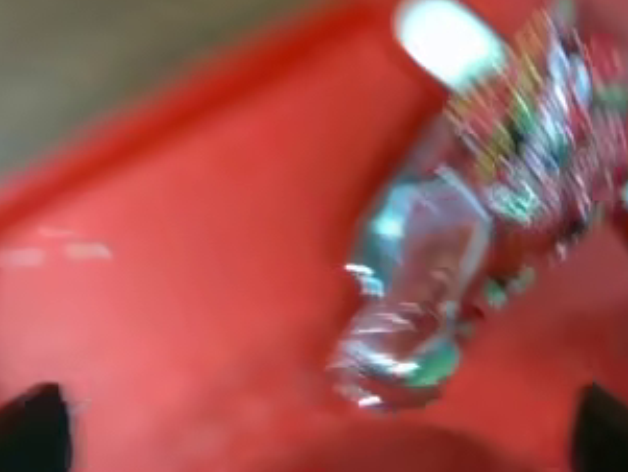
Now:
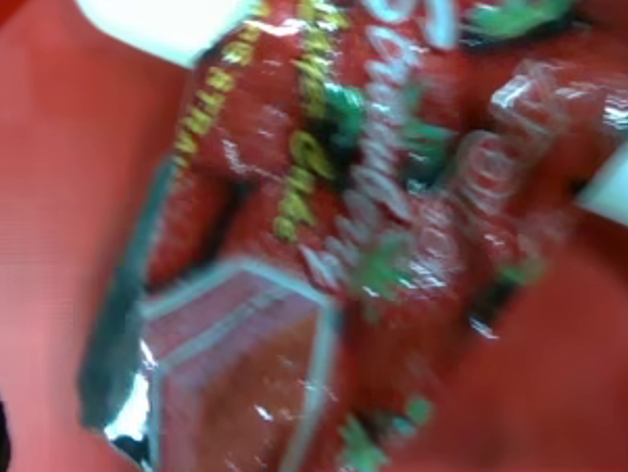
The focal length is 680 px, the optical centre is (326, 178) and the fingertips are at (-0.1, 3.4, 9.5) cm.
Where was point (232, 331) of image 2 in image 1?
[442, 216]
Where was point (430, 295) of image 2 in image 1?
[541, 222]
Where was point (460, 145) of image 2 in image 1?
[577, 148]
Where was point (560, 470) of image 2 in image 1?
[576, 349]
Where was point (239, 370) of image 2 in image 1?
[439, 239]
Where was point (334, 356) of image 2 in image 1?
[485, 244]
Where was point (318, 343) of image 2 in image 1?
[477, 236]
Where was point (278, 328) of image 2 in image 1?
[463, 222]
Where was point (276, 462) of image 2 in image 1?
[441, 295]
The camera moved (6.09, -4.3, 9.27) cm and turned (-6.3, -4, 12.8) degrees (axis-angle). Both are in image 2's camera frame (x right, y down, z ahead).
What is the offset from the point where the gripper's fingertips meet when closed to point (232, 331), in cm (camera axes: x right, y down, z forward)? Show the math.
In image 1: (442, 216)
Lens distortion: small
With the camera's turn undone = (442, 216) rotated by (6.3, 4, -12.8) degrees = (489, 109)
Shift in x = 489 − 232 = 257 px
Pixels from centre = 489 − 326 = 163 px
Depth = (focal length × move right − pixels from centre × move ahead) / shift = (680 × 6.09 − 163 × 9.27) / 257 = (4141.2 − 1511.01) / 257 = 2630.19 / 257 = 10.2 cm
Right of the camera = (x − centre x) × depth / focal length = (232 − 326) × 10.2 / 680 = -1.4 cm
Down from the camera = (y − centre y) × depth / focal length = (331 − 178) × 10.2 / 680 = 2.3 cm
From the fingertips = (right, down, depth) − fingertips = (-1.4, 2.3, 10.2) − (-0.1, 3.4, 9.5) = (-1.3, -1.1, 0.7) cm
Between the fingers? maybe
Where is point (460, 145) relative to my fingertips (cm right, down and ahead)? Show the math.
In image 1: (577, 148)
Lens distortion: small
With the camera's turn undone = (577, 148) rotated by (6.3, 4, -12.8) degrees = (614, 8)
Shift in x = 614 − 460 = 154 px
Pixels from centre = 614 − 326 = 288 px
Depth = (focal length × move right − pixels from centre × move ahead) / shift = (680 × 6.09 − 288 × 9.27) / 154 = (4141.2 − 2669.76) / 154 = 1471.44 / 154 = 9.6 cm
Right of the camera = (x − centre x) × depth / focal length = (460 − 326) × 9.6 / 680 = 1.9 cm
Down from the camera = (y − centre y) × depth / focal length = (145 − 178) × 9.6 / 680 = -0.5 cm
From the fingertips = (right, down, depth) − fingertips = (1.9, -0.5, 9.6) − (-0.1, 3.4, 9.5) = (2.0, -3.9, 0.1) cm
Between the fingers? no
